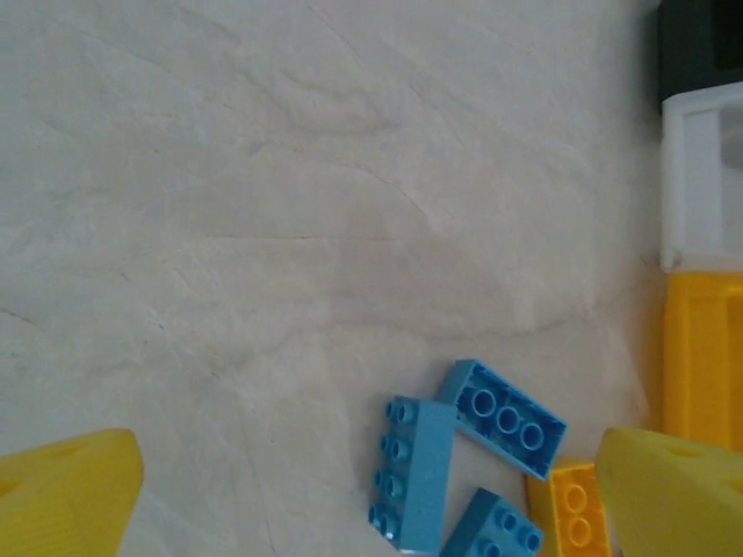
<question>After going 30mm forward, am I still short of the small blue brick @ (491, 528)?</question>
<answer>Yes.</answer>
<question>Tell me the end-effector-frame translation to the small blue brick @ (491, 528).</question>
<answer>Right: 60mm, down: 129mm, forward: 74mm.</answer>
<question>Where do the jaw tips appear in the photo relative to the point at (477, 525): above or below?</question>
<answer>Above.</answer>
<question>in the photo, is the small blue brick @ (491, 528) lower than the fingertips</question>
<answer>Yes.</answer>
